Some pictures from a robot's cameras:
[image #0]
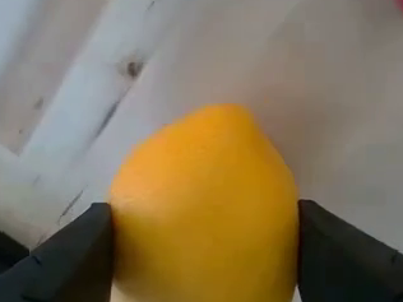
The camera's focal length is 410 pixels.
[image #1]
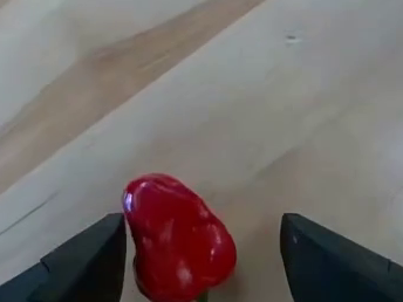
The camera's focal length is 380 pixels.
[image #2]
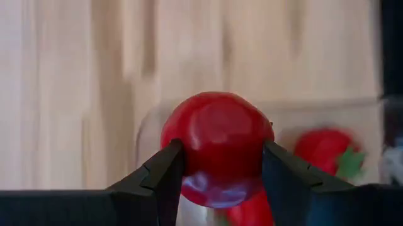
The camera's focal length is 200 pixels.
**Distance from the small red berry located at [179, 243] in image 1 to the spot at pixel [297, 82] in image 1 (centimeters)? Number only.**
5.8

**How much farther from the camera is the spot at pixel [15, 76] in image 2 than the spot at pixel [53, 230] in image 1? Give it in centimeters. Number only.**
15.0

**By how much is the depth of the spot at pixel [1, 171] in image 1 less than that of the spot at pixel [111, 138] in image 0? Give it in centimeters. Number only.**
2.3

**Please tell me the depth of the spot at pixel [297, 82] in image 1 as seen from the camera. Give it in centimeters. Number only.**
11.4

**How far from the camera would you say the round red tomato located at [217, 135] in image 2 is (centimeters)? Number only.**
9.3

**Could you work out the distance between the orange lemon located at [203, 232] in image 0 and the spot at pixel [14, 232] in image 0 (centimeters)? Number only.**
12.1

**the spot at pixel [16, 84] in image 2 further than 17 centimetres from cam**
Yes.

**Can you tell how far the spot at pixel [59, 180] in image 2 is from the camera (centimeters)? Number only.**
25.5

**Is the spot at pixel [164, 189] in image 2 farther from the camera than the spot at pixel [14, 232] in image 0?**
No.

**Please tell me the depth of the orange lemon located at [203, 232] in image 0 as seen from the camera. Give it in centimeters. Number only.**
9.1

